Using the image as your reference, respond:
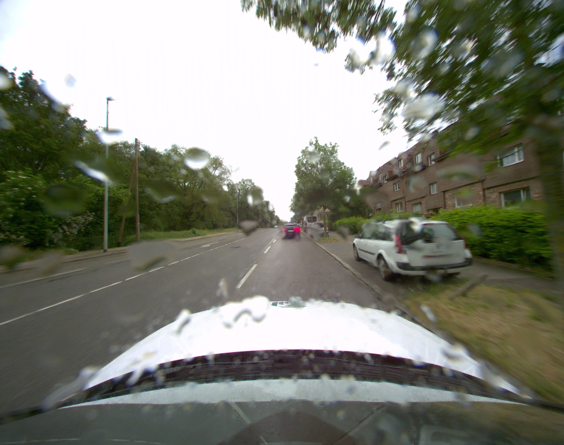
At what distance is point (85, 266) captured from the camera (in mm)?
8584

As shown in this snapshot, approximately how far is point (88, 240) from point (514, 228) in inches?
1151

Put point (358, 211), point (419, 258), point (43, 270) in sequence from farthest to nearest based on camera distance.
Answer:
point (358, 211), point (43, 270), point (419, 258)

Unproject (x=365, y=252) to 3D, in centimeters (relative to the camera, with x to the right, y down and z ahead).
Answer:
(255, 99, 676)

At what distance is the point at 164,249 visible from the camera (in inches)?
547

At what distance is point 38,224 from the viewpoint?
36.6 feet

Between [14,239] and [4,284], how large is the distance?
690 cm

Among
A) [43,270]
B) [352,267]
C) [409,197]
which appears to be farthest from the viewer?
[409,197]

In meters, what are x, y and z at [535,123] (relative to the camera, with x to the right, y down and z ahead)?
(2.84, -1.10, 2.40)

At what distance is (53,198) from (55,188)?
99.3 inches

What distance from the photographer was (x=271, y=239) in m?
19.7

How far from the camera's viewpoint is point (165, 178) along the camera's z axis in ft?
109

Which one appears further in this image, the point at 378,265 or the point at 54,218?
the point at 54,218

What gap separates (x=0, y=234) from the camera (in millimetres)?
10199

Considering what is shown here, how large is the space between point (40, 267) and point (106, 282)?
7122 millimetres

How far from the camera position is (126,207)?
16187 mm

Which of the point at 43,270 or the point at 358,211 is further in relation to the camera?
the point at 358,211

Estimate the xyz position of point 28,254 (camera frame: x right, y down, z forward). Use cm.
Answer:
(-1331, 171, 1092)

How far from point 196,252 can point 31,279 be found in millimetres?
5593

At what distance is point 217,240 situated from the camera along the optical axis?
19998 mm

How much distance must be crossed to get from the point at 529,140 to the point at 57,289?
30.3 feet

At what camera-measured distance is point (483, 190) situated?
15045mm

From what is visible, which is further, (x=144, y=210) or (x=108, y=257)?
(x=144, y=210)
